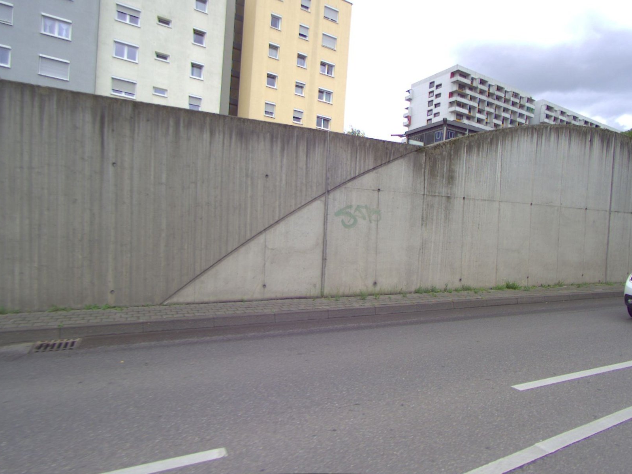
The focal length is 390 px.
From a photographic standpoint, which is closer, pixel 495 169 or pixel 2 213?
pixel 2 213

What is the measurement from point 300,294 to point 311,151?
2.71 meters

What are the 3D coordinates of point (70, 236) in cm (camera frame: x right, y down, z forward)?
(-377, -1, 602)

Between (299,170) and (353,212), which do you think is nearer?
(299,170)

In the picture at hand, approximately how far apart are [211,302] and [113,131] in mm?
3106

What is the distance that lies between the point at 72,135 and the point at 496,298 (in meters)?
8.79

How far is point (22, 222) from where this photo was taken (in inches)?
227

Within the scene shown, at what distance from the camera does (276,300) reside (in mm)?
7359

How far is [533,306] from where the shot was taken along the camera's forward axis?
8.26 m

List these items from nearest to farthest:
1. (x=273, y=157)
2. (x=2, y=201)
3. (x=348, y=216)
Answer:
1. (x=2, y=201)
2. (x=273, y=157)
3. (x=348, y=216)

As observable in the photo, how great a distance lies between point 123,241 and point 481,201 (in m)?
8.22

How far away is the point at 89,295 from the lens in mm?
6193

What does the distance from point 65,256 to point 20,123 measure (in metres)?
1.96

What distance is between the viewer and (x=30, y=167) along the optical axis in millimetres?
5781

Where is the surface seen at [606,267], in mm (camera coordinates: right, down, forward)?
(9532, 958, 12612)

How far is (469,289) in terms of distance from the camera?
927 cm

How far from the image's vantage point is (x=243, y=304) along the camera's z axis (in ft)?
22.0

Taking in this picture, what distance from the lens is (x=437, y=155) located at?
9.11 m

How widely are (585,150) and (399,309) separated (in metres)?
8.71

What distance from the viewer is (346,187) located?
26.5ft

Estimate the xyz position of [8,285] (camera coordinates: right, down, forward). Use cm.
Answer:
(-445, 68, 569)

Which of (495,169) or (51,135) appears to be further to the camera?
(495,169)

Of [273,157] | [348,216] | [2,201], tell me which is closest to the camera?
[2,201]
